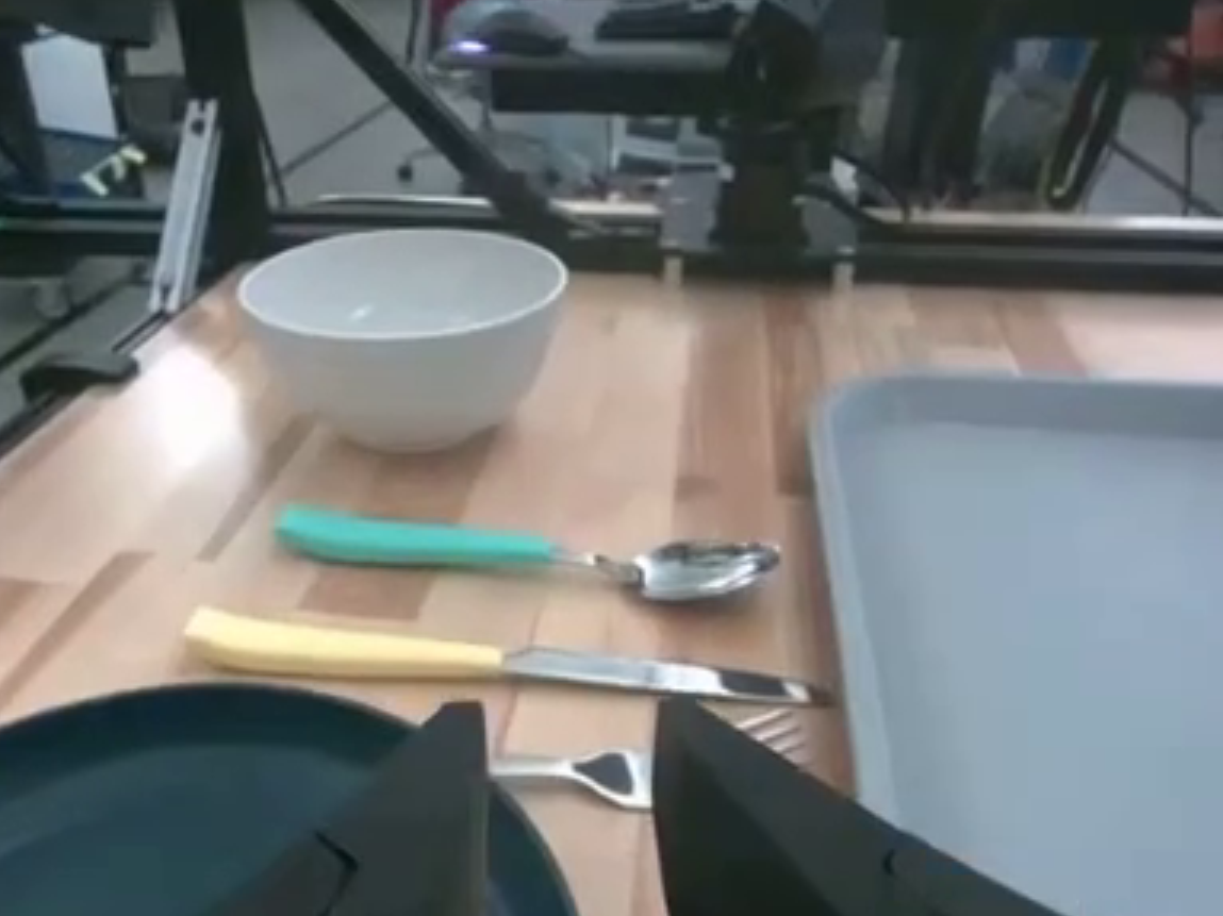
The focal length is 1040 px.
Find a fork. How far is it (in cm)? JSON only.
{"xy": [611, 773], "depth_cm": 31.2}
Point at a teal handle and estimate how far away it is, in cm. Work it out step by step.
Pixel: (333, 537)
Endpoints: (278, 529), (547, 562)
Span in pixels = sqrt((547 - 278)^2 + (562 - 529)^2) = 271 px
Actual span: about 10.9 cm
Depth = focal length * actual span / span in pixels = 1040 * 10.9 / 271 = 41.8 cm
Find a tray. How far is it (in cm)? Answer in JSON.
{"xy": [1157, 569], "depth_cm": 39.0}
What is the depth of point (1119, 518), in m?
0.419
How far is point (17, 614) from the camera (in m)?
0.393
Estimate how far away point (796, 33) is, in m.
0.595
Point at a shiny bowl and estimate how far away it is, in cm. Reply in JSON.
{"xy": [426, 285], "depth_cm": 53.9}
